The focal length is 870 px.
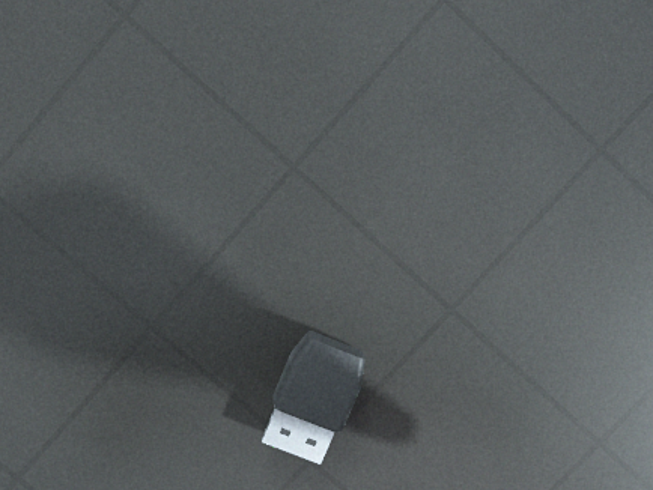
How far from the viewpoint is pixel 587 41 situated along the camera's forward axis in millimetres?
190

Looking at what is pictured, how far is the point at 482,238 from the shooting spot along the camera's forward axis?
194mm

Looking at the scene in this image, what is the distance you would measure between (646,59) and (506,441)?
89 mm

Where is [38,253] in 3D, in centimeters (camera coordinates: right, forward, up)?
(-6.3, 18.9, -0.2)

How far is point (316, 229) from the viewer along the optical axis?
19.2 cm

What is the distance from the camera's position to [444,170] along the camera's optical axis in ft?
0.63

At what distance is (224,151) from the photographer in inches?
7.42

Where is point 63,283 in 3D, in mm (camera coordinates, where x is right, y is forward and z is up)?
(-58, 190, -8)

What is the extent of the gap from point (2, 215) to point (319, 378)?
0.253ft

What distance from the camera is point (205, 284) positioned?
0.630 feet

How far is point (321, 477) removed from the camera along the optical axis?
0.654 feet

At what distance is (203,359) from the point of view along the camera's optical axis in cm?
19.4

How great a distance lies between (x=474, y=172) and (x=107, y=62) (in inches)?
3.22
